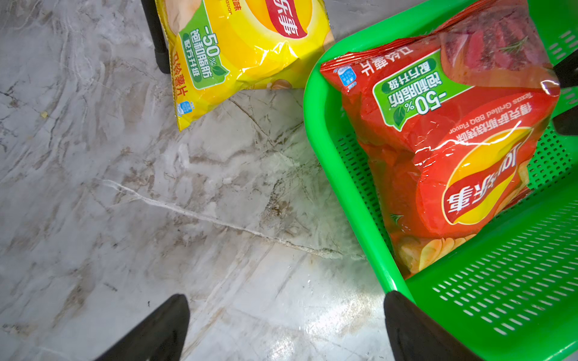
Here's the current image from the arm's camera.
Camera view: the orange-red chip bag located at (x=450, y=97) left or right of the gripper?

right

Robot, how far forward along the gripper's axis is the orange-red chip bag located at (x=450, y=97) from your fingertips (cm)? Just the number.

11

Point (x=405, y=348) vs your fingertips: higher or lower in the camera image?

lower

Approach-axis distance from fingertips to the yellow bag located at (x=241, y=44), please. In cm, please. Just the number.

16

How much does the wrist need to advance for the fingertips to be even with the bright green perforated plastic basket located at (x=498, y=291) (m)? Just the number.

0.06

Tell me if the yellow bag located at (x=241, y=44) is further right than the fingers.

no

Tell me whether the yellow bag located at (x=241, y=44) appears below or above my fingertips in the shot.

above

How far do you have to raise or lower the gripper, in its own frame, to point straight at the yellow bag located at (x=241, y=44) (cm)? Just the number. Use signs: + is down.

-11

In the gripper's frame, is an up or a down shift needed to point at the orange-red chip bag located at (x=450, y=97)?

up

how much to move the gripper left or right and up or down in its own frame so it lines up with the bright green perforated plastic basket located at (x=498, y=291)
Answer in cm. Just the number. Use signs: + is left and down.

-19, 7

